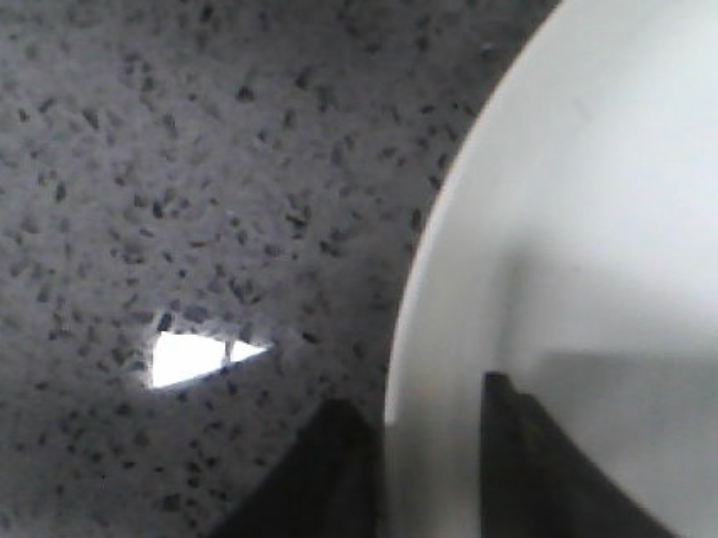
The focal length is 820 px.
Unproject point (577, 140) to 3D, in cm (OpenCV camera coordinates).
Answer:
(3.3, -1.9, 12.1)

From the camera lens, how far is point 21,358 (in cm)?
13.3

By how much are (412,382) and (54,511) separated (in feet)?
0.199

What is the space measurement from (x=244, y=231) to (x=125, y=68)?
0.030 metres

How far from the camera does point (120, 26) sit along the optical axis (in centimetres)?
12.8

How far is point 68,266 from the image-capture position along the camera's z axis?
0.432 feet

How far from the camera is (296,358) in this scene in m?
0.130

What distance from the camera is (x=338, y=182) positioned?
0.128m

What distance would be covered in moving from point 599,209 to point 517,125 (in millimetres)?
18

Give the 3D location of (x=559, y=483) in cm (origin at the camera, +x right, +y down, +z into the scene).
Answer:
(2.2, 2.4, 9.1)

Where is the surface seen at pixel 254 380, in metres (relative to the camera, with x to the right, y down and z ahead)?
(-0.016, 0.017, 0.131)

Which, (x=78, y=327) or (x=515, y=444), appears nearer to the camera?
(x=515, y=444)

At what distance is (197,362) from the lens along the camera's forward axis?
5.18 inches

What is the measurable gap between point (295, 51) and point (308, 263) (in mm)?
32

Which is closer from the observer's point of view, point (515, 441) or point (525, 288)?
point (515, 441)

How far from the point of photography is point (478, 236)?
0.122m

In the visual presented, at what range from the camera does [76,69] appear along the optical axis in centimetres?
12.9

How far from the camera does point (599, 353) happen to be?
4.93 inches

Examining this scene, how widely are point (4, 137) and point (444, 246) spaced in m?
0.069
